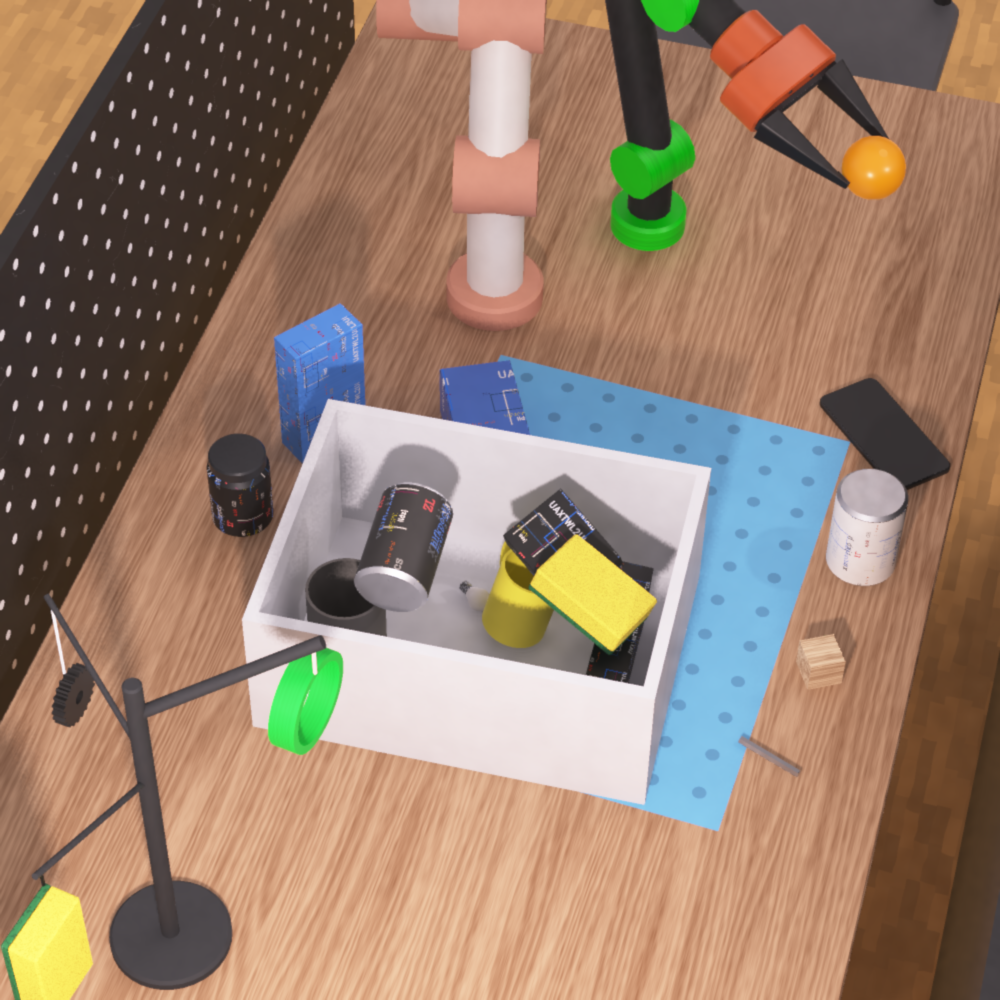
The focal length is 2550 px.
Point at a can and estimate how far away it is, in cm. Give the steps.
Location: (404, 547)
Edges: (384, 608), (424, 486)
Size in pixels = √((424 - 384)² + (608 - 486)²) = 128 px
Actual size ≈ 12.6 cm
Depth = focal length × actual size / size in pixels = 2550 × 12.6 / 128 = 251.0 cm
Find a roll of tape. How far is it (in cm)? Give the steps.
Location: (318, 708)
Edges: (286, 749), (323, 650)
Size in pixels = √((323 - 286)² + (749 - 650)²) = 106 px
Actual size ≈ 8.7 cm
Depth = focal length × actual size / size in pixels = 2550 × 8.7 / 106 = 209.3 cm
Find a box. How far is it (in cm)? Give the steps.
Location: (317, 373)
Edges: (278, 387), (364, 380)
Size in pixels = √((364 - 278)² + (387 - 380)²) = 86 px
Actual size ≈ 9.6 cm
Depth = focal length × actual size / size in pixels = 2550 × 9.6 / 86 = 284.7 cm
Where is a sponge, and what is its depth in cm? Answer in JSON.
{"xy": [48, 948], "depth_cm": 203.1}
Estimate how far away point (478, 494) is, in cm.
266.2
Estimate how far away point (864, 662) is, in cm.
262.2
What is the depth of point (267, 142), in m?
3.17
